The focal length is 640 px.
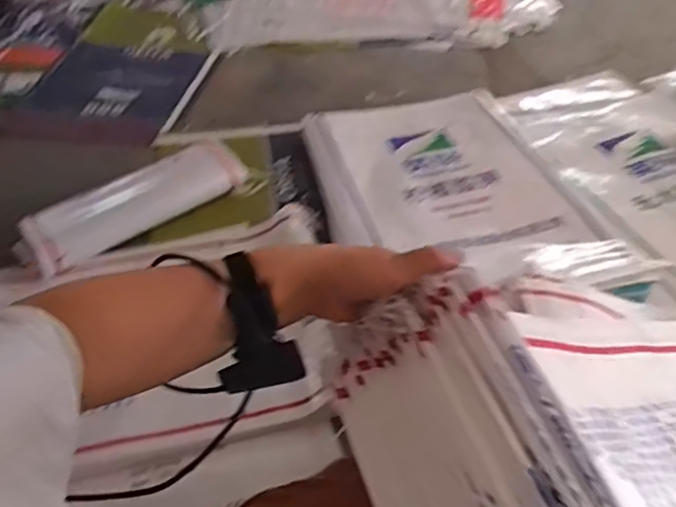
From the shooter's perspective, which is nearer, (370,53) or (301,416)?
(301,416)

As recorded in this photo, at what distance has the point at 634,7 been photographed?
7.466 feet

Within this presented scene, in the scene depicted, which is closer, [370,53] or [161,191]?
[161,191]

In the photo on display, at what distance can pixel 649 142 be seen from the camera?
65.07 inches

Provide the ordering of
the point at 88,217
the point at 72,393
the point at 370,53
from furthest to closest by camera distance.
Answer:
1. the point at 370,53
2. the point at 88,217
3. the point at 72,393

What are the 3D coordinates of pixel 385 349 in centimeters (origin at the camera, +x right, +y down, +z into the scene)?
(4.1, 8.4, 56.3)

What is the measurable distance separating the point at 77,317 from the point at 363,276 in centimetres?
22.8

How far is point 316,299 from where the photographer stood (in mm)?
537

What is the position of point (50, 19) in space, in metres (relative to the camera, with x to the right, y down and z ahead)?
(-1.119, -0.911, 2.427)

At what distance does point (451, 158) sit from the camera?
155.4cm

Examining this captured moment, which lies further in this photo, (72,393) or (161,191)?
(161,191)

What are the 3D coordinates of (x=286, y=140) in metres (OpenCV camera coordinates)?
(-0.139, -0.303, 1.706)

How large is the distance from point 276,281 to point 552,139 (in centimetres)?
134.1

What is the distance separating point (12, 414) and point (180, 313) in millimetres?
129

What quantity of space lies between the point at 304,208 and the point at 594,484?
3.698 feet

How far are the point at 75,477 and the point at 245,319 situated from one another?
703mm

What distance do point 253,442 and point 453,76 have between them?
139.0cm

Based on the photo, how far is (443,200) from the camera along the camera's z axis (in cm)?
145.4

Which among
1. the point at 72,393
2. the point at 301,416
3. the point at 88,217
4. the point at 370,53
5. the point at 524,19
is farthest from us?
the point at 524,19

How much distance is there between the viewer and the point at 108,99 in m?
1.998

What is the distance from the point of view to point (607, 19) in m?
2.239

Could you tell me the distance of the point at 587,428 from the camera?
60.5 centimetres

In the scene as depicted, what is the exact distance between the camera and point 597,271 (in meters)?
1.261
